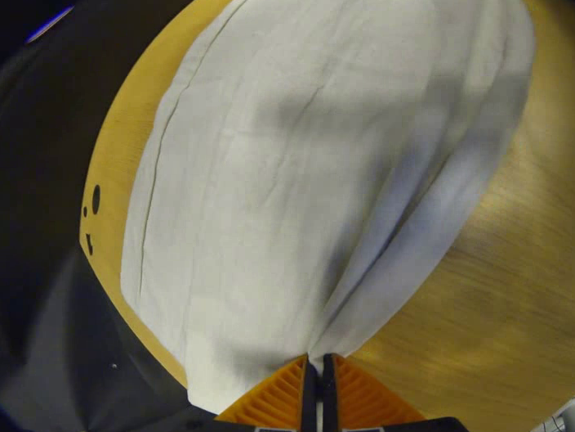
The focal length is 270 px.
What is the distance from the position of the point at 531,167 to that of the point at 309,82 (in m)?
0.14

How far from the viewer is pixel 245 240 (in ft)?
0.55

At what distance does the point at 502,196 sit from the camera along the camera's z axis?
95 mm

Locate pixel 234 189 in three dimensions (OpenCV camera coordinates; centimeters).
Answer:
(-3.7, -2.1, 17.6)

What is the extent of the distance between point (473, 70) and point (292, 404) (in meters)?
0.20

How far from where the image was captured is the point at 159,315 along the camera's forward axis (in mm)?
228

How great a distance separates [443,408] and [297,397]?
0.316ft

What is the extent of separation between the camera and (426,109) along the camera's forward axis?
0.371ft

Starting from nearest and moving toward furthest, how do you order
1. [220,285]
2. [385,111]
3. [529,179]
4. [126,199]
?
1. [529,179]
2. [385,111]
3. [220,285]
4. [126,199]

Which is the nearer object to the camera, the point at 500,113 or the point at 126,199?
the point at 500,113

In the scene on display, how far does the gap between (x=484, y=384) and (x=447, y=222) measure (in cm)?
10.7

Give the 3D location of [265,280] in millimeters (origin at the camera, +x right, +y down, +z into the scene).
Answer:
(-15, 45, 160)

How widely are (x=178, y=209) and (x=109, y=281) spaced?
0.27 metres

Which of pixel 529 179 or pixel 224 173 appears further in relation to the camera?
pixel 224 173

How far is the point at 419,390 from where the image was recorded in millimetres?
102

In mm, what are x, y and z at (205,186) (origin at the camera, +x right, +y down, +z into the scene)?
(-63, -26, 194)

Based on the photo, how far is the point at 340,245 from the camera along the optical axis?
0.14 metres

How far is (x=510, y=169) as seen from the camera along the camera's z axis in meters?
0.09

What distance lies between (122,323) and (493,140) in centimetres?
70.8

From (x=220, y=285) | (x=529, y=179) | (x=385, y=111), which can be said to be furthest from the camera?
(x=220, y=285)

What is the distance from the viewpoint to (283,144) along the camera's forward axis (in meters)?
0.16

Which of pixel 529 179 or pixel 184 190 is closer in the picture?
pixel 529 179

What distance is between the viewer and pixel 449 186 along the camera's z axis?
0.11 m
